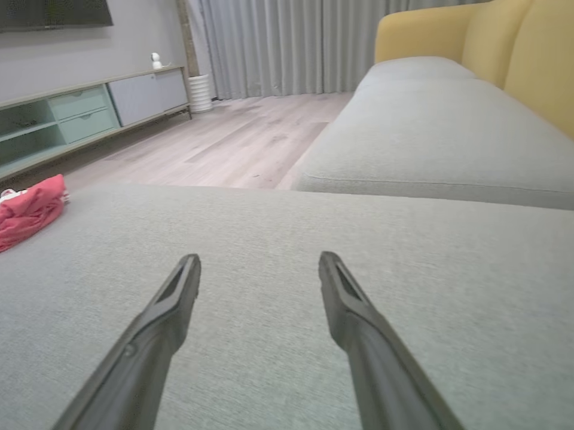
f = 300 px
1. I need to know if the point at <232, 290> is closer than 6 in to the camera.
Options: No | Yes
No
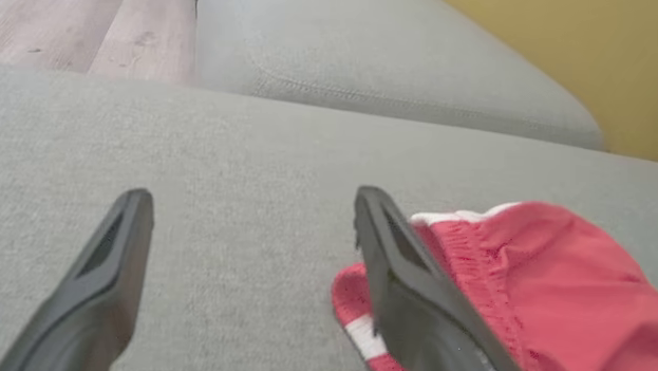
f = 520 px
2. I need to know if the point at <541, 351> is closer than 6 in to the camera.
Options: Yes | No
No
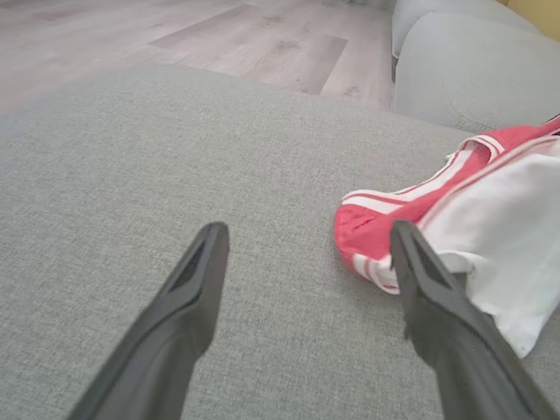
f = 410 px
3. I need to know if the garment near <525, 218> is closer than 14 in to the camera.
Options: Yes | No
Yes
